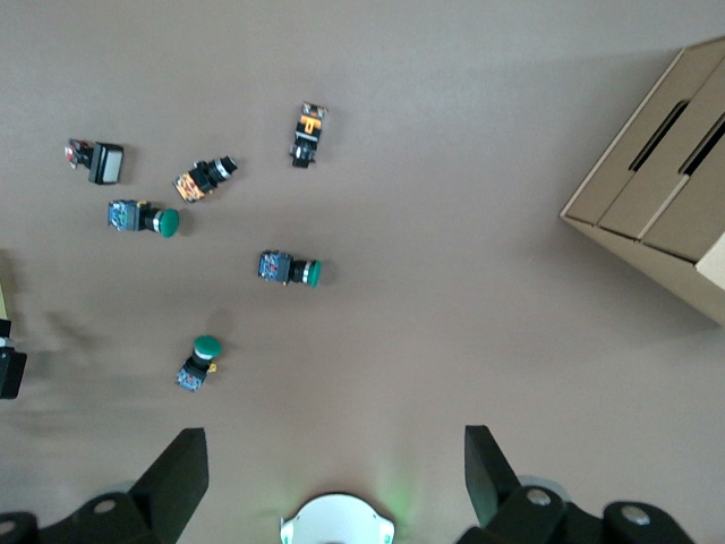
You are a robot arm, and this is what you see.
Prompt: Where along the depth axis is the scattered push buttons @ (287,269), counting from the camera? Roughly is fine. Say it as you would aloud.
Response: five hundred seventy-eight millimetres

Prompt: how far apart point (34,260) and point (610,256)
Roughly is fine. Say it as you would aloud.
Response: seven hundred ninety-four millimetres

Prompt: Give me the range from the camera to point (83,434). Roughly is fine. Say it as you would aloud.
Response: six hundred seventy-eight millimetres

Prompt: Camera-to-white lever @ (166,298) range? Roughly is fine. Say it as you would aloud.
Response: not in this picture

